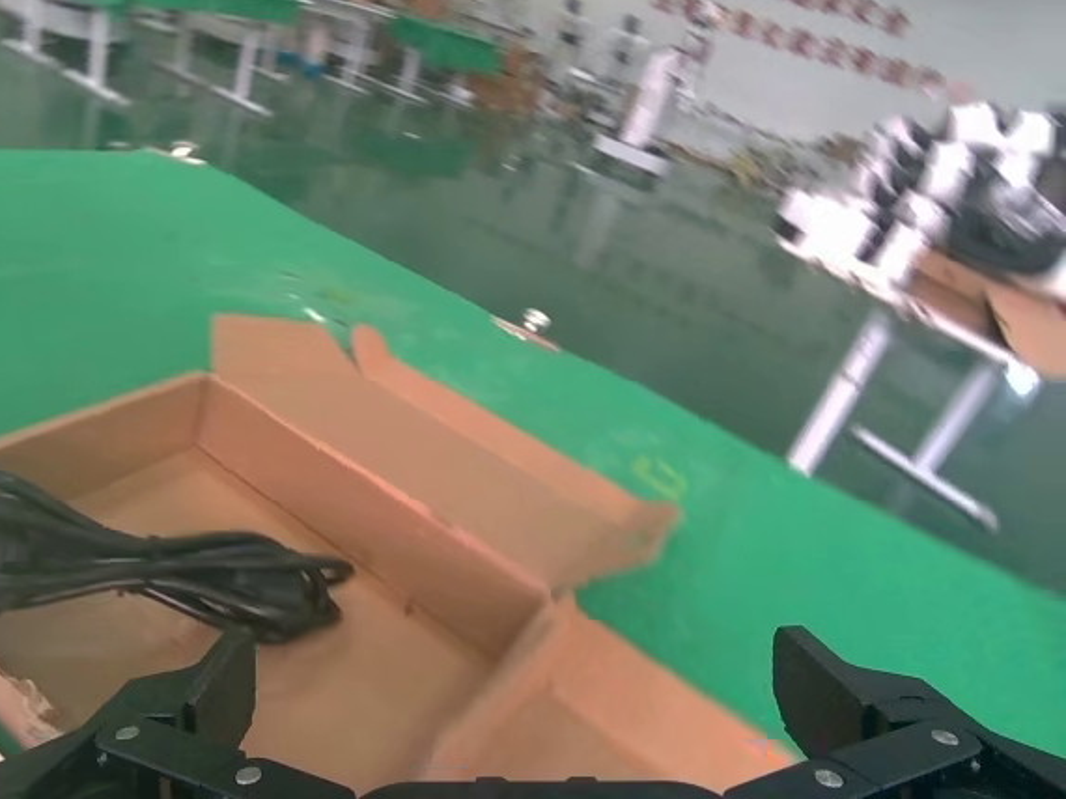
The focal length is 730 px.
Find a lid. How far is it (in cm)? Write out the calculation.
Location: (491, 480)
Edges: (219, 316), (640, 563)
Span in pixels = sqrt((640 - 219)^2 + (563 - 316)^2) = 488 px
Physical span: about 29.9 cm
Distance from the camera = focal length * physical span / span in pixels = 730 * 29.9 / 488 = 44.7 cm
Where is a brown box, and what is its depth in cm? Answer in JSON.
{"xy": [458, 672], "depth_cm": 35.3}
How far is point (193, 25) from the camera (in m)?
4.126
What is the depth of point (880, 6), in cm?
437.1
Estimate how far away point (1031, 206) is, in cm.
133.4
